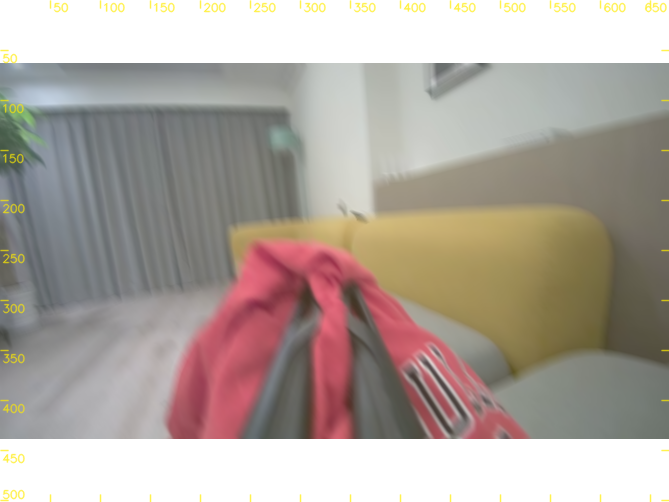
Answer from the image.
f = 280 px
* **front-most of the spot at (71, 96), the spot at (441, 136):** the spot at (441, 136)
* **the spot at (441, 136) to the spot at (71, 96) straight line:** 3.4 m
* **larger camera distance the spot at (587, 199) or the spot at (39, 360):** the spot at (39, 360)
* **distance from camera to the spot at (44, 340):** 1.8 m
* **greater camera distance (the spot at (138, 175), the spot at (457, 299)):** the spot at (138, 175)
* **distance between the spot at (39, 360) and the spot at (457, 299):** 2.3 m
